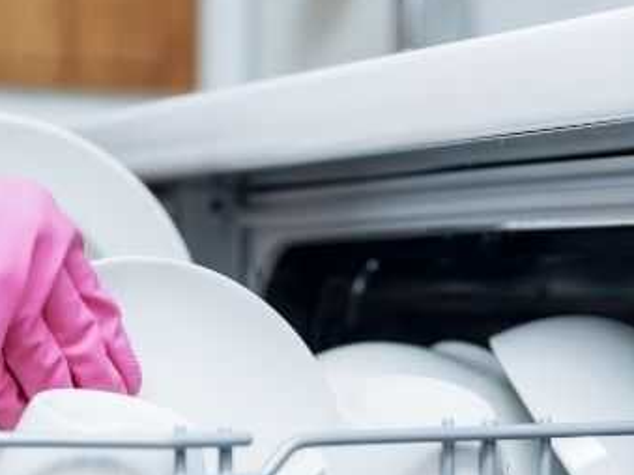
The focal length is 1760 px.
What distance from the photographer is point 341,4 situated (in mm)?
2144

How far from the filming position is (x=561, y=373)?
2.49 feet

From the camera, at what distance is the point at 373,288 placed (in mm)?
1149

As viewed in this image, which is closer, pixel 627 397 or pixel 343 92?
pixel 627 397

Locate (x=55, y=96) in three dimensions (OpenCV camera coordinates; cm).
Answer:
(-32, -18, 218)

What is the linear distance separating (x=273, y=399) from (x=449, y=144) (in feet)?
0.50

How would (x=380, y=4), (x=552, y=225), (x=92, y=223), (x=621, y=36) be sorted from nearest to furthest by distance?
(x=621, y=36), (x=552, y=225), (x=92, y=223), (x=380, y=4)

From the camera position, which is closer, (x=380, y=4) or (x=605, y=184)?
(x=605, y=184)

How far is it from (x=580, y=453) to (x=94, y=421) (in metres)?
0.20

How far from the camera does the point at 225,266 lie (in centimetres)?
118

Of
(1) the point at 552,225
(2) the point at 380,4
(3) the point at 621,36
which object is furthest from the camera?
(2) the point at 380,4

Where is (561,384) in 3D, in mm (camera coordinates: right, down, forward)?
(103, 62, 754)

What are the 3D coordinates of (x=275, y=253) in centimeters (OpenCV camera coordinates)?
(-3, 1, 113)

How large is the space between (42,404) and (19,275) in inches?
4.0

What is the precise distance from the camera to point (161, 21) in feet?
7.39

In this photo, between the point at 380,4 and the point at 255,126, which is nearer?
the point at 255,126

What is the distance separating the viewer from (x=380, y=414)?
79 cm

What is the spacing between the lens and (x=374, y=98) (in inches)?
34.3

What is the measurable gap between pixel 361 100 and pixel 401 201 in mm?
117

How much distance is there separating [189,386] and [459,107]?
6.9 inches

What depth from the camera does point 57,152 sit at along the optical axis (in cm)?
105

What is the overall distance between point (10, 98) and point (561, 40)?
4.83 feet

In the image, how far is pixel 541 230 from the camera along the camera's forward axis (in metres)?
0.94
